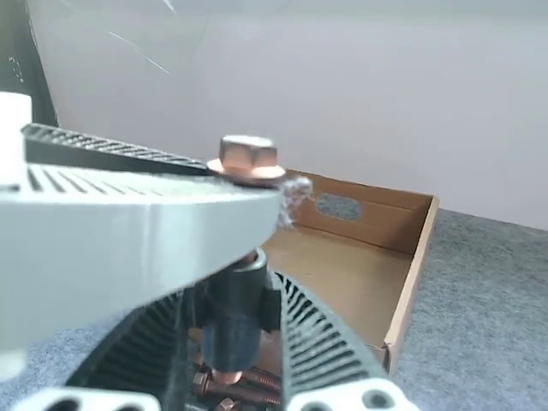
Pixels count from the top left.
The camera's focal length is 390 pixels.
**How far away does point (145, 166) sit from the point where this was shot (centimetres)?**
10.0

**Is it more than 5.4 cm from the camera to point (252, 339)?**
Yep

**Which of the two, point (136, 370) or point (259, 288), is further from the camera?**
point (259, 288)

